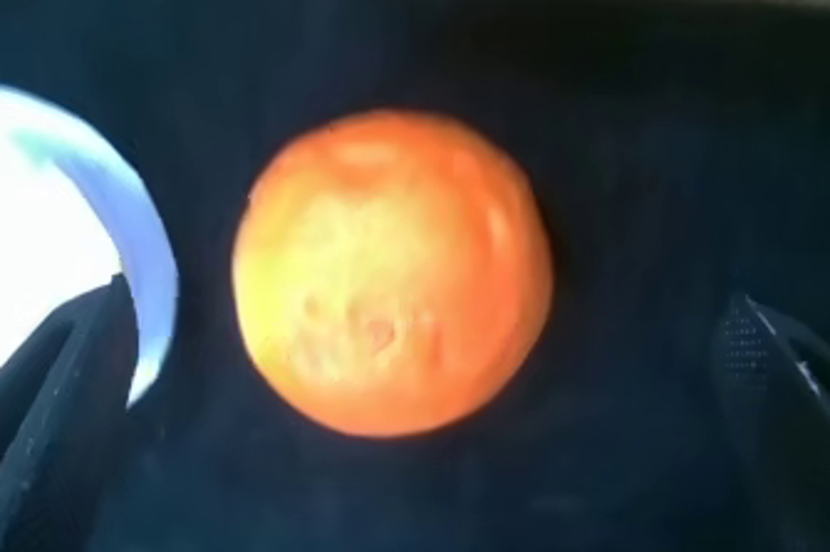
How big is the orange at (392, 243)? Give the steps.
Physical size ~ 6.7 cm
Opposite edges: (392, 112), (392, 434)
Apparent size = 434 - 112 = 322 px
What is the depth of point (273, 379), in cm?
17.1
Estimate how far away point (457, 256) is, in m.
0.15
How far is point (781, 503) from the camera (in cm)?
10.6
